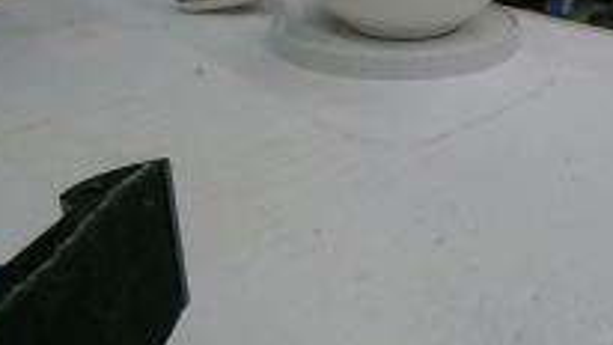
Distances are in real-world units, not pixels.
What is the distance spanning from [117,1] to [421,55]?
1.011 feet

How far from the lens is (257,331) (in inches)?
7.71

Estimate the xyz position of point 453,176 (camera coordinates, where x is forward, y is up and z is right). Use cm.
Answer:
(26.6, -0.2, 6.2)

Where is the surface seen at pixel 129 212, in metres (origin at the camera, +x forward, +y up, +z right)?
(0.086, -0.005, -0.021)

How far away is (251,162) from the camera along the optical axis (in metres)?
0.292

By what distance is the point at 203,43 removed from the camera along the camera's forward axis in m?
0.456

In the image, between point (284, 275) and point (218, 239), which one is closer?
point (284, 275)

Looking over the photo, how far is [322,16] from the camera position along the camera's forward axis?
44.9 centimetres

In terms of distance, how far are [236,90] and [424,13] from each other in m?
0.116

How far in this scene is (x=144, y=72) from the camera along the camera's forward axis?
40.7 cm

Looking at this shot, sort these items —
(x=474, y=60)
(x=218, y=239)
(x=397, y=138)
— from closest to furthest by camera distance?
(x=218, y=239)
(x=397, y=138)
(x=474, y=60)

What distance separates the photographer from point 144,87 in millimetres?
383

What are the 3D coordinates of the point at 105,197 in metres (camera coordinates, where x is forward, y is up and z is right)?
(0.082, -0.003, -0.023)

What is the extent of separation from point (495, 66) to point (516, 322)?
231 mm

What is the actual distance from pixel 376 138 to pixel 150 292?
0.731 feet

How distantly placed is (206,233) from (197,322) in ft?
0.157

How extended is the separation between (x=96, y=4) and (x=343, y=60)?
0.277 metres

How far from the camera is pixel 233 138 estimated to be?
1.038 ft

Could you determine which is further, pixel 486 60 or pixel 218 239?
pixel 486 60

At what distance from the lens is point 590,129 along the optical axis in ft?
0.975

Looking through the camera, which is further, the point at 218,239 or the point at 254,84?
the point at 254,84

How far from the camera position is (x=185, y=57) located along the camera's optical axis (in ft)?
1.400

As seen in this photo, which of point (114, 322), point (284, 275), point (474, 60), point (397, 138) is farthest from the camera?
point (474, 60)
